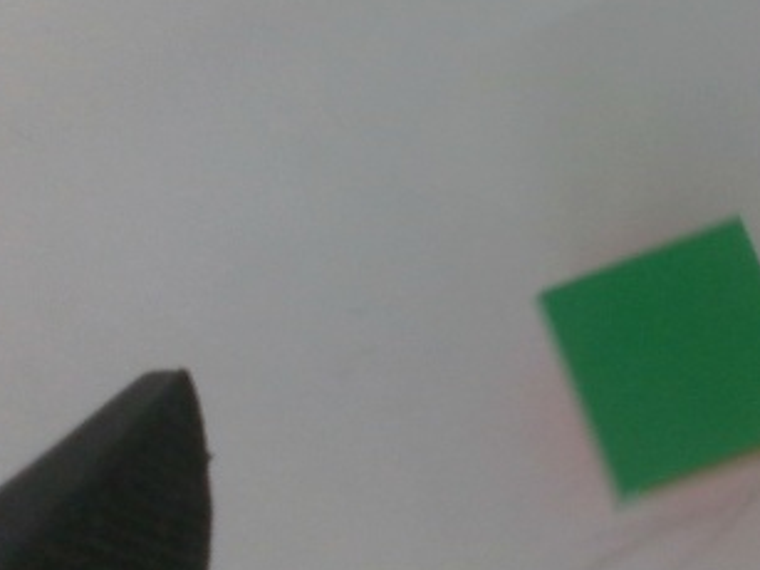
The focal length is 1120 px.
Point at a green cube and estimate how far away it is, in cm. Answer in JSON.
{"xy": [672, 330], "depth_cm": 23.7}
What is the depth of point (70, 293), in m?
0.38
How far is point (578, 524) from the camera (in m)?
0.34
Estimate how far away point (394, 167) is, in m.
0.37
